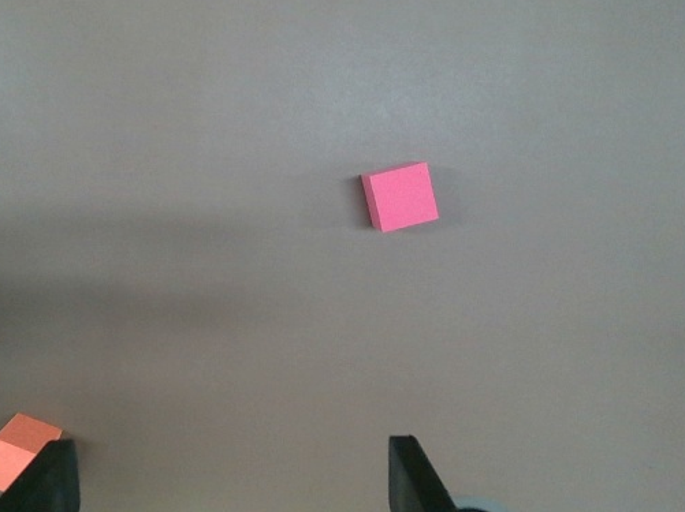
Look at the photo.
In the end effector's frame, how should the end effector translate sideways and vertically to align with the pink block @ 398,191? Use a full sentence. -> The gripper should go 0.15 m to the right and 0.08 m up.
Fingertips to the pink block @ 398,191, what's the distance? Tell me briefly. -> approx 0.42 m
